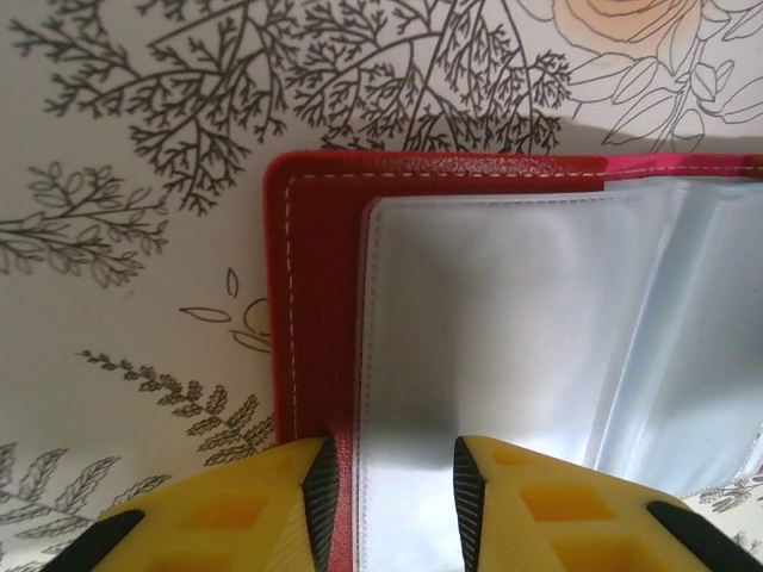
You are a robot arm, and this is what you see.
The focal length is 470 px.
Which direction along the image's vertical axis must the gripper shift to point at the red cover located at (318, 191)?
up
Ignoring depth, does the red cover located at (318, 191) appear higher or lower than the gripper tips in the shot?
higher
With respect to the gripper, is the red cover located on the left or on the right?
left
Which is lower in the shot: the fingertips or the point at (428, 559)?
the point at (428, 559)
